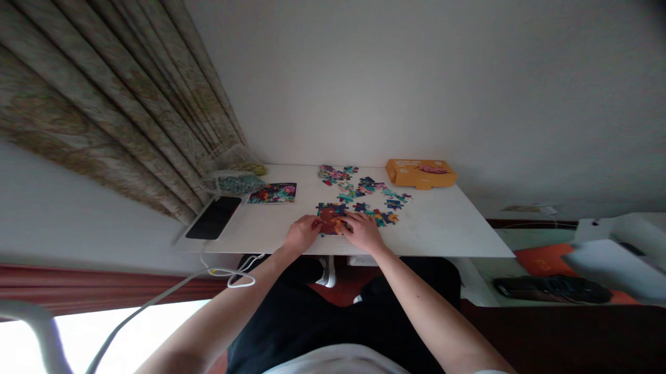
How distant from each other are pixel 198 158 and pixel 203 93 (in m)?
0.218

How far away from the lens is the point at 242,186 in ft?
1.771

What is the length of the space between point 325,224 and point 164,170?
41.5 cm

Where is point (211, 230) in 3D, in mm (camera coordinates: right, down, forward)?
(-374, 181, 511)

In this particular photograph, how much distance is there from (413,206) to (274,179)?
51.6 centimetres

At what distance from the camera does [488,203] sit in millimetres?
1053

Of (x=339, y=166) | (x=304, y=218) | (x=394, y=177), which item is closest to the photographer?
(x=304, y=218)

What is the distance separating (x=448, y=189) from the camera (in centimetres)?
62.0

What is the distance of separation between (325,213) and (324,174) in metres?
0.228

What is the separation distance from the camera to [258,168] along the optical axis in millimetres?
612

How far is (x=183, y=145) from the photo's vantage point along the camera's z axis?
384 mm

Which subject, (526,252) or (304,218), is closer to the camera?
(304,218)

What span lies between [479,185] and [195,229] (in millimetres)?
1371

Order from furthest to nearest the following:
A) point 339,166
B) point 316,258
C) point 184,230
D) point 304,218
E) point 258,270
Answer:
point 316,258 > point 339,166 > point 184,230 > point 304,218 > point 258,270

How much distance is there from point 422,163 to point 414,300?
0.579m

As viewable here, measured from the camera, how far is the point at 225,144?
0.557 metres

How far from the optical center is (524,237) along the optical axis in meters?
0.707

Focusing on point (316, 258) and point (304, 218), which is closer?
point (304, 218)

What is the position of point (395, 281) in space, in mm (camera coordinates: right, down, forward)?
(135, 261, 337)

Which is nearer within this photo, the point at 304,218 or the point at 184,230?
the point at 304,218

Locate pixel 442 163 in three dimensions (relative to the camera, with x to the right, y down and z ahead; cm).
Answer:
(44.5, -12.9, 64.4)

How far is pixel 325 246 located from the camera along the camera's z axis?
44.1 cm

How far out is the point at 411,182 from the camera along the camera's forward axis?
61.5 cm
